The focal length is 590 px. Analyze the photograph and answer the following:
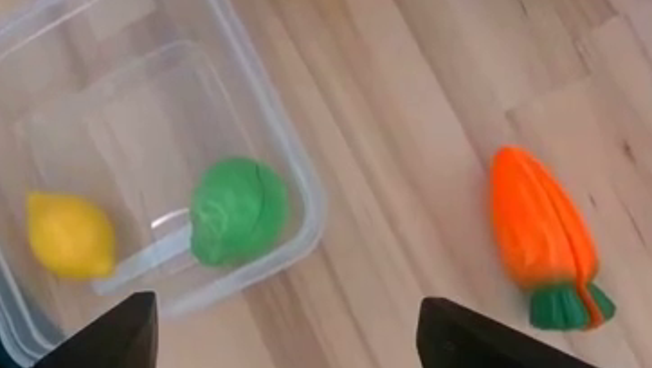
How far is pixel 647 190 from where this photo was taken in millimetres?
325

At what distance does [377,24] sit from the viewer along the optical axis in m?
0.336

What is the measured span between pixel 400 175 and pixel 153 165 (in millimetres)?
138

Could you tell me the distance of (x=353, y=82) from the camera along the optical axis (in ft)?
1.094

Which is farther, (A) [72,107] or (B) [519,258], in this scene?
(A) [72,107]

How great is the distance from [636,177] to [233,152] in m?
0.208

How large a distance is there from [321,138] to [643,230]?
0.552 ft

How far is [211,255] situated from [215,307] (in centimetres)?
5.2

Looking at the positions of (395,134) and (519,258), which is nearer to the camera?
(519,258)

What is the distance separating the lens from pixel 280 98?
331 millimetres

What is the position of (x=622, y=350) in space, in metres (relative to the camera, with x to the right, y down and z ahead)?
(0.147, 0.084, 0.318)

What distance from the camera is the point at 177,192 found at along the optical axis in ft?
1.082

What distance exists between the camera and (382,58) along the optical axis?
0.334 metres

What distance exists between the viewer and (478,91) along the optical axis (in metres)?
0.332

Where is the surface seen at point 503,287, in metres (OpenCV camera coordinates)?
(0.090, 0.054, 0.321)

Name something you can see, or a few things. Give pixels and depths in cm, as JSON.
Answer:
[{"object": "orange carrot", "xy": [544, 239], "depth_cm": 29.1}]

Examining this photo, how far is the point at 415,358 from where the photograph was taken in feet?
1.047

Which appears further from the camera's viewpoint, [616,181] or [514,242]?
[616,181]
